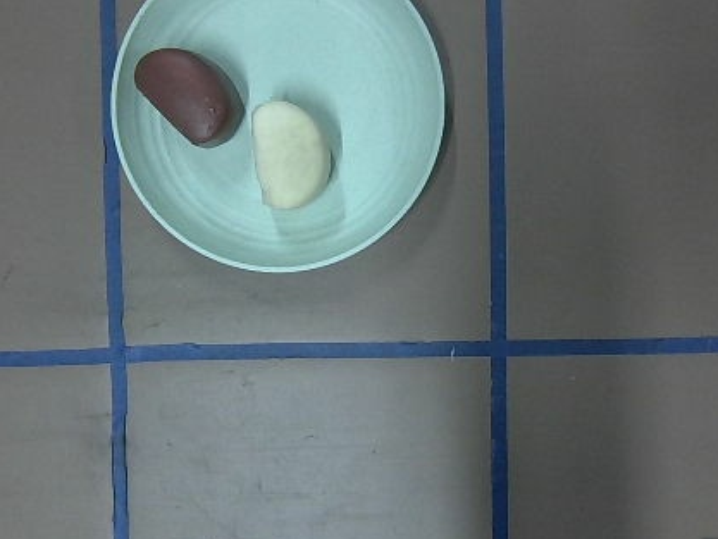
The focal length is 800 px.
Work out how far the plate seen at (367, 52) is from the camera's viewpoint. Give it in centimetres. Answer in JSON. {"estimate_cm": 49.6}
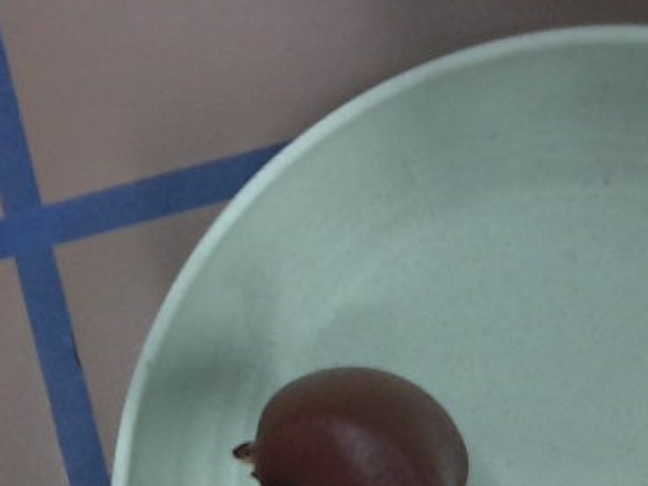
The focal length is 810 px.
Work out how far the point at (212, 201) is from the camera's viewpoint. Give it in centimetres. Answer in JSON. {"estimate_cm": 19.0}
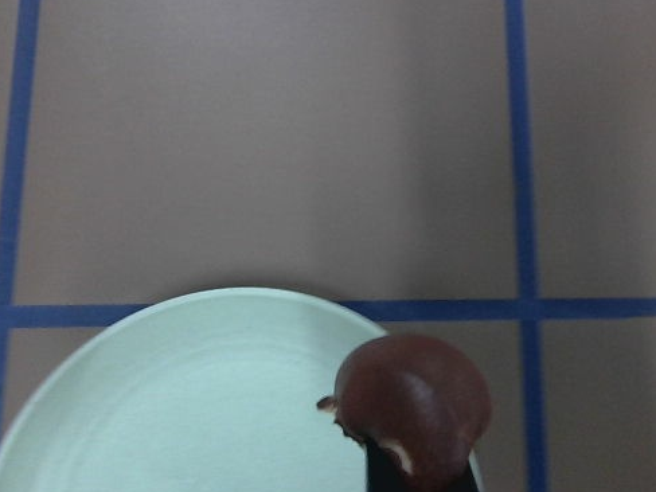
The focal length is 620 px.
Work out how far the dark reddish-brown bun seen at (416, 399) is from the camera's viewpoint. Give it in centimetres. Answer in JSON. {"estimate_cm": 14.2}
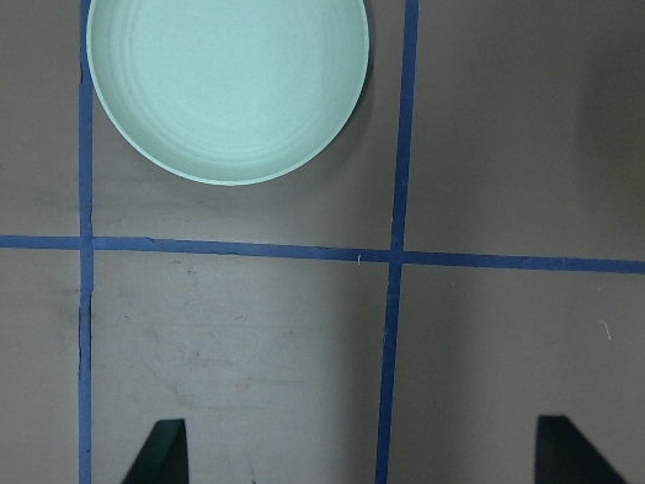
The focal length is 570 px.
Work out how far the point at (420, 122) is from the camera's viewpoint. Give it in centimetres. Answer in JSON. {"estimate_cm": 43.4}
